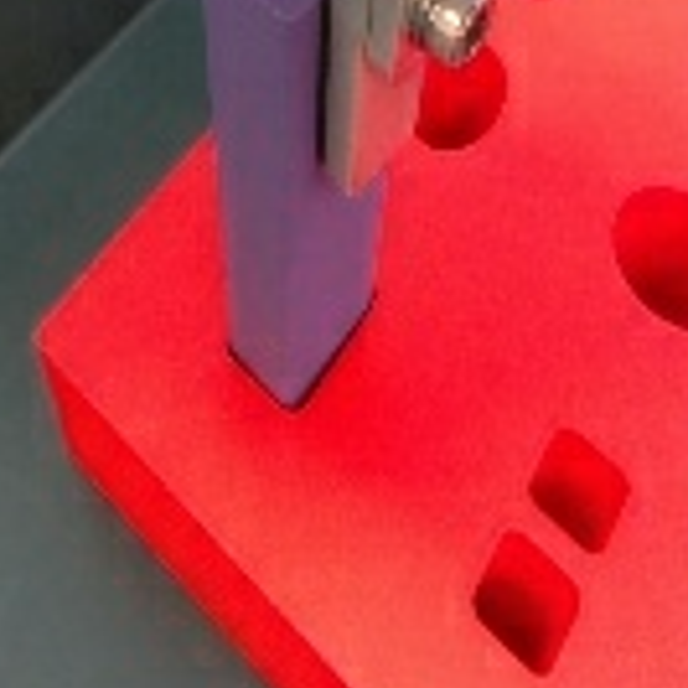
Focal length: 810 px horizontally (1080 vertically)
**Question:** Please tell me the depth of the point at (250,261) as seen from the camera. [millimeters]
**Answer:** 164 millimeters or so.

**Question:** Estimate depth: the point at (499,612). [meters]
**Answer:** 0.21 meters from the camera.

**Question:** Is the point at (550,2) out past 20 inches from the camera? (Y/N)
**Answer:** N.

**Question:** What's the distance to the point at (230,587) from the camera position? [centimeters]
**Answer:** About 19 centimeters from the camera.

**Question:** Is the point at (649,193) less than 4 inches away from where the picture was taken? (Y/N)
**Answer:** N.

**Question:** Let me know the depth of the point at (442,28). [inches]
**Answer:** Close to 4 inches.

